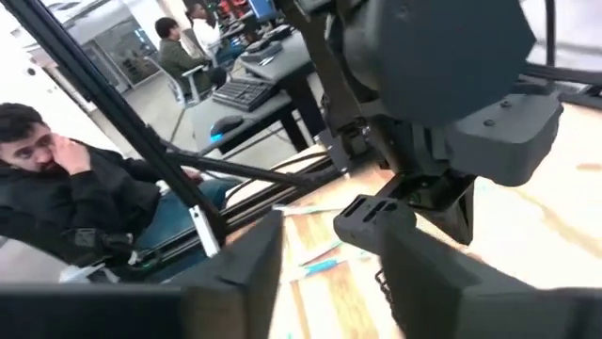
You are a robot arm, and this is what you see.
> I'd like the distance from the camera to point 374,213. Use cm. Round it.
20
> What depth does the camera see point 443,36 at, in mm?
117
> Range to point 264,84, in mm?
1099
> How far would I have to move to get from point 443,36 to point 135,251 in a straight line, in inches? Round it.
31
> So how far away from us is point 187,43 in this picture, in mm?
3485
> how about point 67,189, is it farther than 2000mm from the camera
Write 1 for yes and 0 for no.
0
